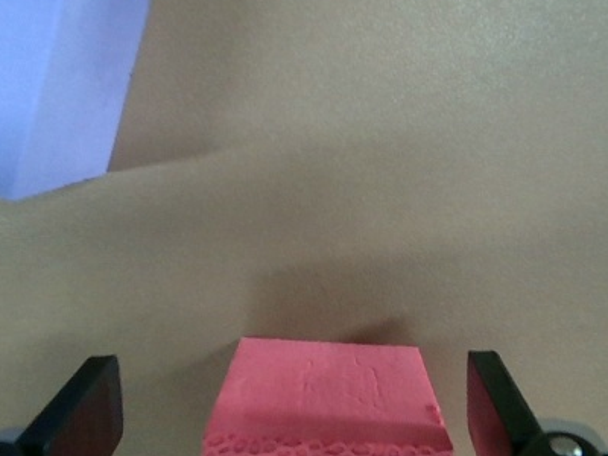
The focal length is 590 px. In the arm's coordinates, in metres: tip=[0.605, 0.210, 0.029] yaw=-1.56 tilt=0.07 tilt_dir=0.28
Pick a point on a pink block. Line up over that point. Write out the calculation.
Pink block: pixel (321, 424)
Where the gripper would land: (300, 330)
Error right in the image ≈ 0.008 m
Error up in the image ≈ -0.005 m
Image right, in the arm's axes = (cos(yaw), sin(yaw)) = (cos(-1.56), sin(-1.56)) = (0.011, -1.000)
Image up, in the arm's axes = (-sin(yaw), cos(yaw)) = (1.000, 0.011)
Move = error right × image right + error up × image up = 0.008 × (0.011, -1.000) + (-0.005) × (1.000, 0.011) = (-0.005, -0.008) m
Goal = tip + move = (0.605, 0.210) + (-0.005, -0.008) = (0.600, 0.202) m
Distance to move = √((-0.005)² + (-0.008)²) = 0.009 m
Lined up before moving (within 0.02 m)? 0.009 < 0.02, so yes
